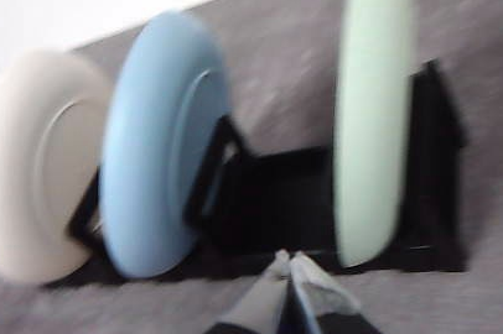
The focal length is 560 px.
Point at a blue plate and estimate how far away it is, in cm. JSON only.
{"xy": [172, 90], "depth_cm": 34.1}
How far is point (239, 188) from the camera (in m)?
0.469
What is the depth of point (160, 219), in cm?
35.6
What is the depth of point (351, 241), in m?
0.285
